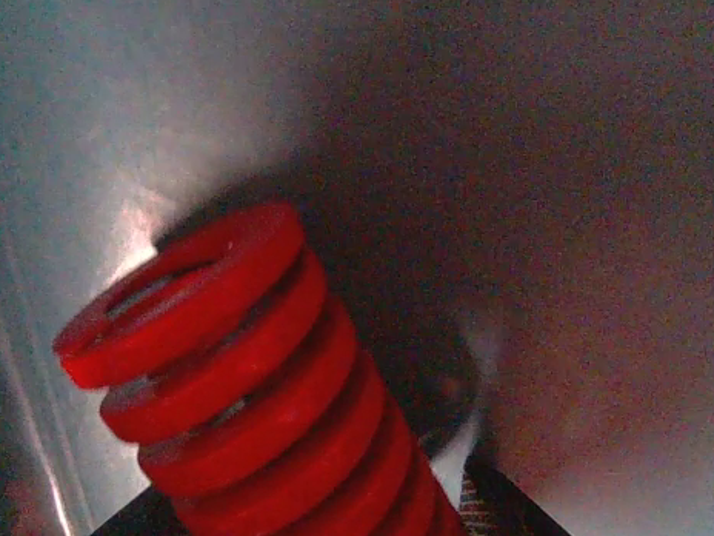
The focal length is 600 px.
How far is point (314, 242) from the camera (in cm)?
8.2
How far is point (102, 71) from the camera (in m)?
0.076
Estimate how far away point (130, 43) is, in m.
0.074
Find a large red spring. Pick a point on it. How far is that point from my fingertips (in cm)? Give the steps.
Where the fingertips would meet: pixel (327, 502), depth ≈ 9.5 cm
Large red spring: pixel (273, 436), depth ≈ 6.2 cm
Forward = object depth − fingertip depth = 6.2 − 9.5 = -3.3 cm
Right of the fingertips ≈ -0.6 cm
Down from the fingertips ≈ -1.8 cm
Total distance = √(forward² + right² + down²) = √((-3.3)² + (-0.6)² + (-1.8)²) = 3.8 cm
